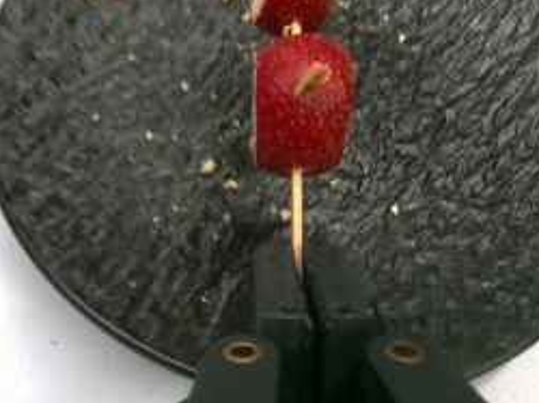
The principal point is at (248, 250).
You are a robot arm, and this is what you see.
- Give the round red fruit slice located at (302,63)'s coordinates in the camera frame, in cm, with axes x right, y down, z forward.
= (1.1, -3.7, 9.2)
